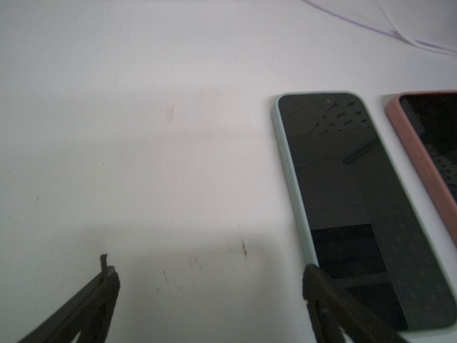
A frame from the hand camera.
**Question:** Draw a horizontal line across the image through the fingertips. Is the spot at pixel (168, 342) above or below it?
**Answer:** below

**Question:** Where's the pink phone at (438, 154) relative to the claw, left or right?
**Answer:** right

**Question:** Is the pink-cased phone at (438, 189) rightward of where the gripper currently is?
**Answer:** yes

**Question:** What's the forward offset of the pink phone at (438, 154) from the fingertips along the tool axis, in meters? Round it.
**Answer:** 0.07 meters

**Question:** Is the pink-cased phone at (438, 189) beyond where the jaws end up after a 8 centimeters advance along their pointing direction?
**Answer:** no

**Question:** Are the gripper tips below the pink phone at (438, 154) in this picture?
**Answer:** yes

